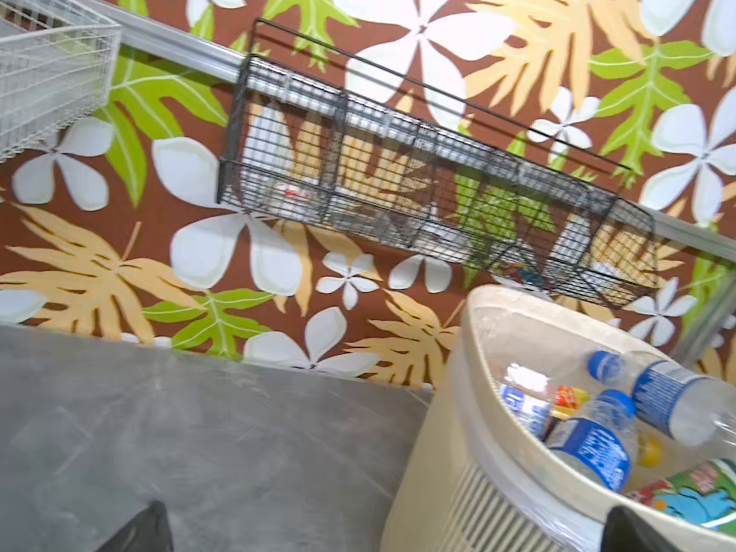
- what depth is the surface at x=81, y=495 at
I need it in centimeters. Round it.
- Roughly 44cm.
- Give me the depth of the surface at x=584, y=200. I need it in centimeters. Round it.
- Roughly 65cm.
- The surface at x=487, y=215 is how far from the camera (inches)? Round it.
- Roughly 27in.
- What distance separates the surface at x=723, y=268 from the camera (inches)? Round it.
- Roughly 32in.
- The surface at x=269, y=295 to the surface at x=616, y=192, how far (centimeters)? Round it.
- Roughly 57cm.
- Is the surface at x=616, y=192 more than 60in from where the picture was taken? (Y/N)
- N.
